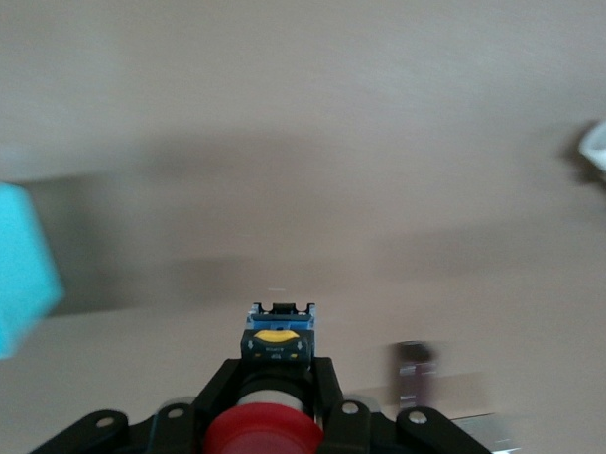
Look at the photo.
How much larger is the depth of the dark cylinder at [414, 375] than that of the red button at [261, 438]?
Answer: 198 millimeters
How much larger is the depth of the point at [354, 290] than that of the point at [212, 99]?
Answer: 42 millimeters
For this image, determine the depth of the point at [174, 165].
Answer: 278 millimeters
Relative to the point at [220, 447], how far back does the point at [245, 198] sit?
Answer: 177 millimeters
